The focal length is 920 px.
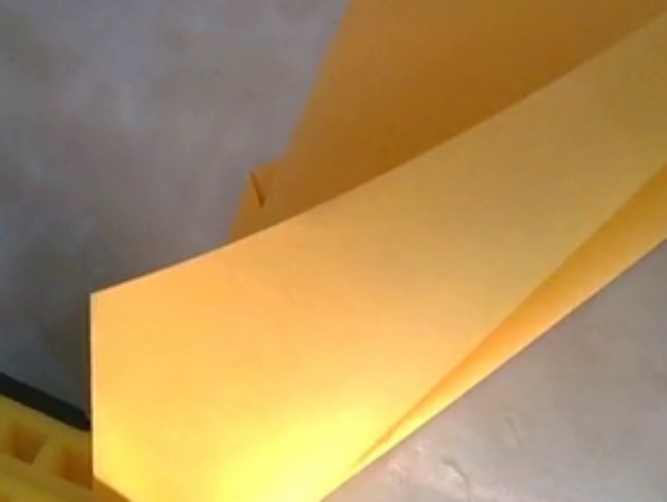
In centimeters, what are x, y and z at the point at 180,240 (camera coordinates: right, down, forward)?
(-3.1, -0.2, 18.1)

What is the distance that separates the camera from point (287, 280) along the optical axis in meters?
0.134

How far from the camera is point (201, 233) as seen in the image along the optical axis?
17.8 cm

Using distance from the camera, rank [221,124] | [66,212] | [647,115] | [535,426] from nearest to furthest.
[647,115], [535,426], [221,124], [66,212]

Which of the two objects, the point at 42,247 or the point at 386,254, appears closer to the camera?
the point at 386,254

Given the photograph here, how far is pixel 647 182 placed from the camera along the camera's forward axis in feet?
0.396

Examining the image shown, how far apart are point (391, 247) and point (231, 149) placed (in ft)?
0.173

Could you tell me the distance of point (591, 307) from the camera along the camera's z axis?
137 millimetres

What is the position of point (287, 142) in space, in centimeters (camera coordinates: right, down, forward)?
(-0.8, -1.9, 16.4)

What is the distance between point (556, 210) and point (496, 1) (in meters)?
0.036

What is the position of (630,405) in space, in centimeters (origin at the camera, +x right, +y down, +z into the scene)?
(4.4, 2.3, 13.5)

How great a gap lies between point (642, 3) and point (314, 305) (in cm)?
6.3

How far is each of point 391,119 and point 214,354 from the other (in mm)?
48

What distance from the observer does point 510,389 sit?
14.6cm

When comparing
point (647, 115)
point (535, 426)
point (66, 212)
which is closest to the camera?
point (647, 115)

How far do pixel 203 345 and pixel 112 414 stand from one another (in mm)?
23

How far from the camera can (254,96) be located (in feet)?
0.547

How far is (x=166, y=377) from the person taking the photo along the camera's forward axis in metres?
0.145

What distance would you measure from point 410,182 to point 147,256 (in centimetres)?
7.8

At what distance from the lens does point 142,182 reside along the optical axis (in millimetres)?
185

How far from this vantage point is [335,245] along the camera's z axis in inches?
5.17

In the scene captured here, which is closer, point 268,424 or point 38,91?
point 268,424

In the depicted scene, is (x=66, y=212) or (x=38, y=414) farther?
(x=66, y=212)
